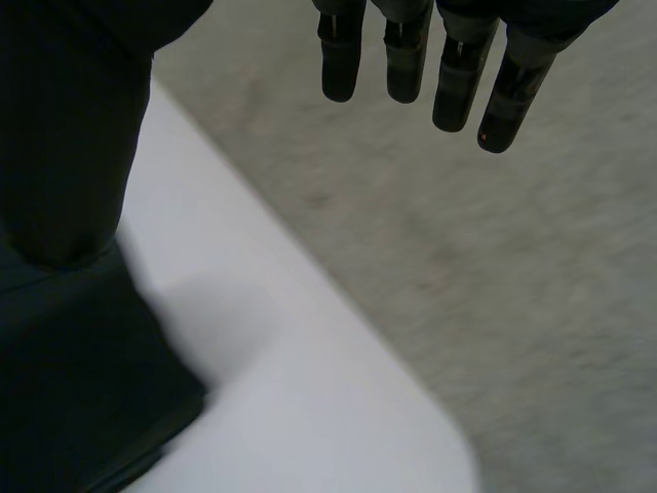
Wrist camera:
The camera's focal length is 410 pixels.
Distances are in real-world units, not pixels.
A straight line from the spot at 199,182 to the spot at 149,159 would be 7.3 cm long.
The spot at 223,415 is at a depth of 29.3 cm.
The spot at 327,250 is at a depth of 63.3 cm.
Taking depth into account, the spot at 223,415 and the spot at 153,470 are 6.8 cm apart.
